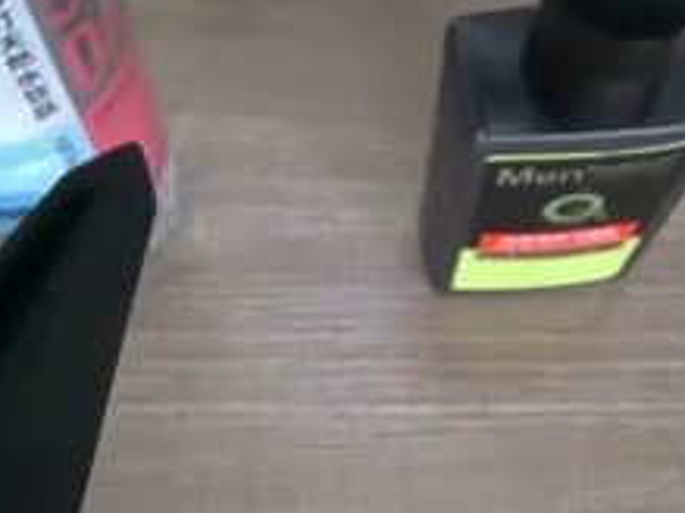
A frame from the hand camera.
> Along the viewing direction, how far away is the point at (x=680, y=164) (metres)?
about 0.243 metres
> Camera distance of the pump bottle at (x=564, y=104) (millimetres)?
about 219 millimetres
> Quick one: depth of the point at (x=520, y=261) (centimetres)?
about 28.9 centimetres
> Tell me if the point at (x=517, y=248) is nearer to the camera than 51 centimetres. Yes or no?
yes
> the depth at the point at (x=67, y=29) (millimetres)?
about 203 millimetres
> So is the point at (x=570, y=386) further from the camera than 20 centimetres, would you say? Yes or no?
yes
